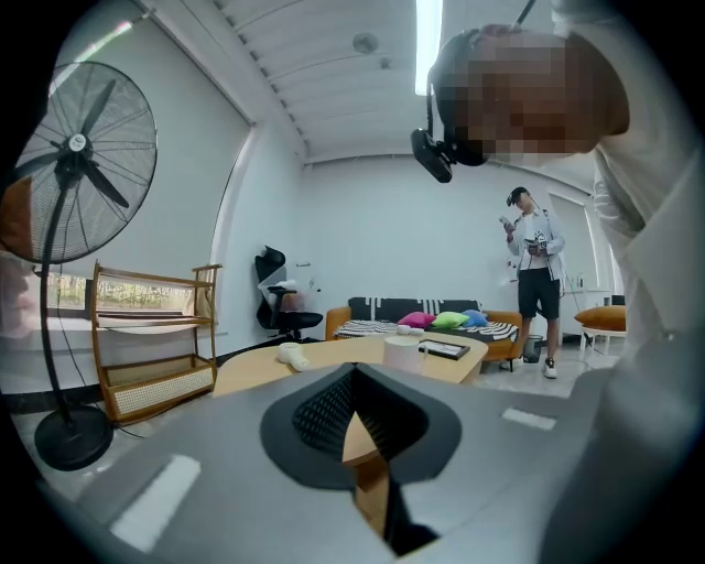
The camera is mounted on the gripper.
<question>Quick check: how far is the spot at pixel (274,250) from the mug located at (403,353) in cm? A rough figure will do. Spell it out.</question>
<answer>One hundred seventy-five centimetres.</answer>
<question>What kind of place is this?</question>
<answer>A white-walled indoor room with a sofa and table</answer>
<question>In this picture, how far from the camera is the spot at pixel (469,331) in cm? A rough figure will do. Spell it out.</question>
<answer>One hundred twenty-two centimetres.</answer>
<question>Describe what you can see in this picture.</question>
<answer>A wide-angle view from a gripper shows a bright room with a light wooden table, an orange sofa with colourful cushions, a large standing fan, a wooden shelf, a black office chair and two people wearing head-mounted gear.</answer>
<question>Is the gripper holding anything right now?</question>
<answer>No, the gripper doesn't appear to be holding anything.</answer>
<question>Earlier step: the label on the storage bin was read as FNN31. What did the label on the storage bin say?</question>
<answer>FNN31</answer>
